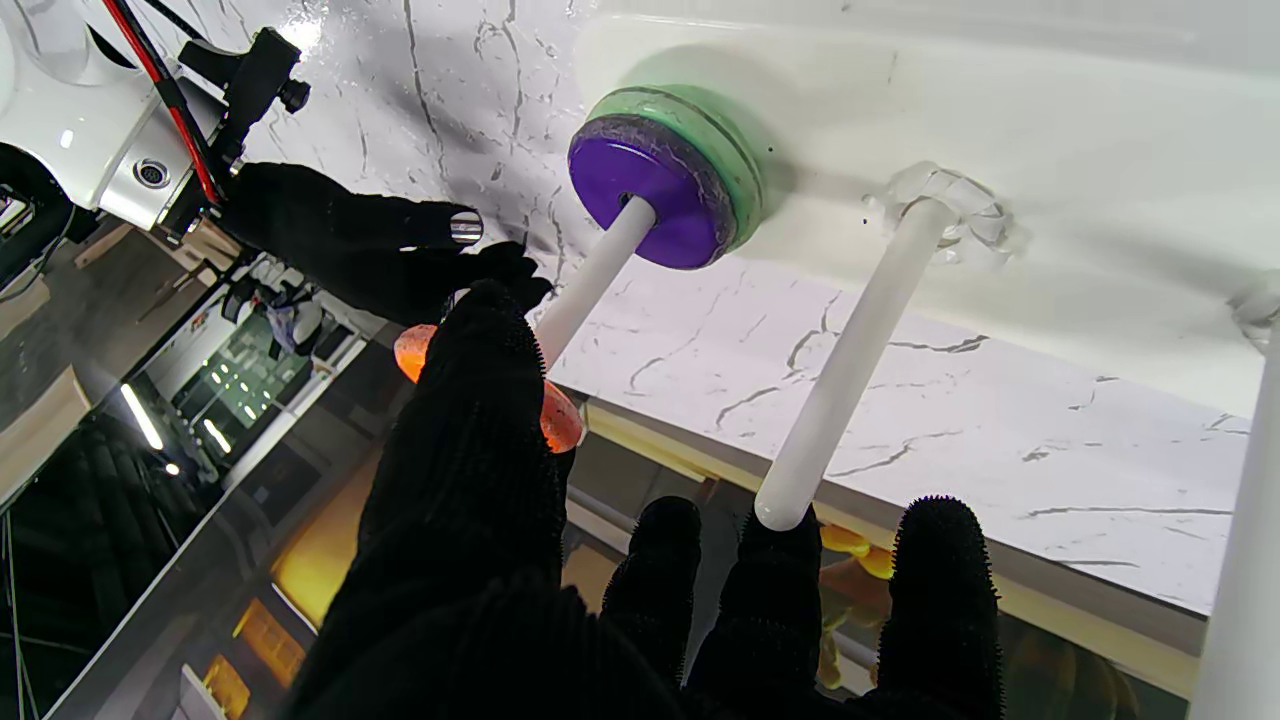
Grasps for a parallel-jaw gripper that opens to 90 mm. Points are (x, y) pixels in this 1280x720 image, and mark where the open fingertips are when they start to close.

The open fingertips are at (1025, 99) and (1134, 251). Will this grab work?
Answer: No

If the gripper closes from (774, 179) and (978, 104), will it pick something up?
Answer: No

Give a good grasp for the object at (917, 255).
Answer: [[923, 313], [951, 133]]

